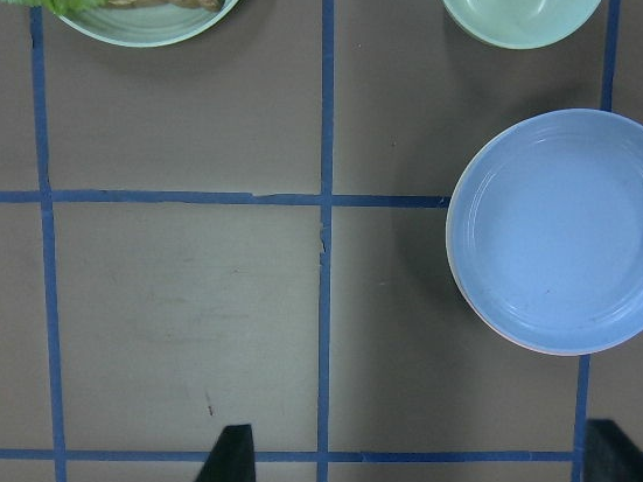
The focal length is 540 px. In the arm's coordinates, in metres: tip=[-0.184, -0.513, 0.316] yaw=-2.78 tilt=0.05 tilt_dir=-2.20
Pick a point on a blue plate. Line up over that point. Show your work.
Blue plate: pixel (571, 235)
Going straight down, the gripper lands at: (375, 273)
Error right in the image: about 0.173 m
Error up in the image: about 0.030 m
Image right, in the arm's axes = (cos(yaw), sin(yaw)) = (cos(-2.78), sin(-2.78)) = (-0.935, -0.354)
Image up, in the arm's axes = (-sin(yaw), cos(yaw)) = (0.354, -0.935)
Move = error right * image right + error up * image up = 0.173 * (-0.935, -0.354) + 0.030 * (0.354, -0.935) = (-0.151, -0.089) m
Target = tip + move = (-0.184, -0.513) + (-0.151, -0.089) = (-0.335, -0.602) m
Length of the move = sqrt((-0.151)^2 + (-0.089)^2) = 0.175 m
Already lined up (within 0.02 m)? 0.175 >= 0.02, so no
